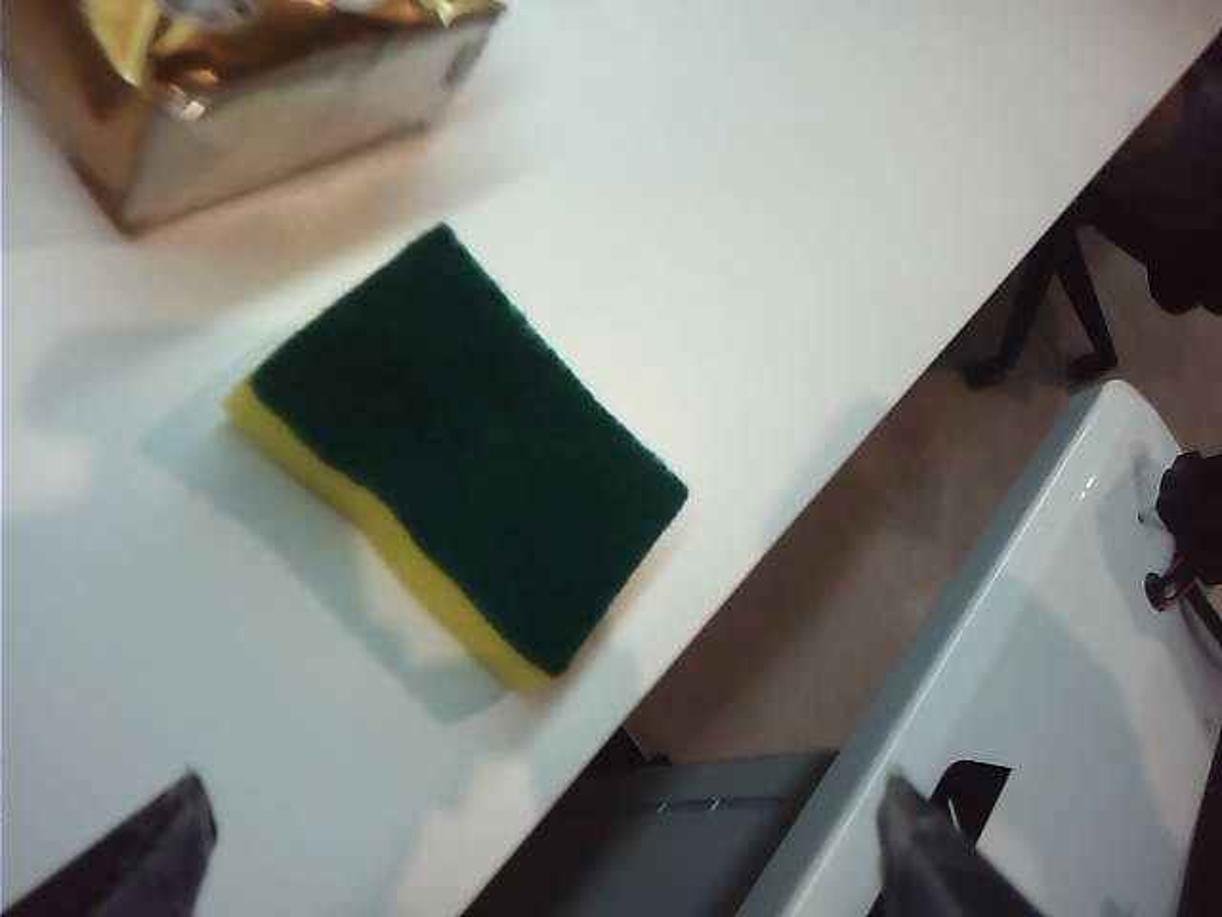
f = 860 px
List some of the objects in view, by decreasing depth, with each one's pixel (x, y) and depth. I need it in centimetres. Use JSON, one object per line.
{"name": "white table", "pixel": [1047, 660], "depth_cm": 37.5}
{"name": "white table", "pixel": [751, 232], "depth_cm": 33.7}
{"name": "green and yellow sponge", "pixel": [421, 405], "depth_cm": 21.3}
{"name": "gold box", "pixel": [163, 115], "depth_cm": 17.6}

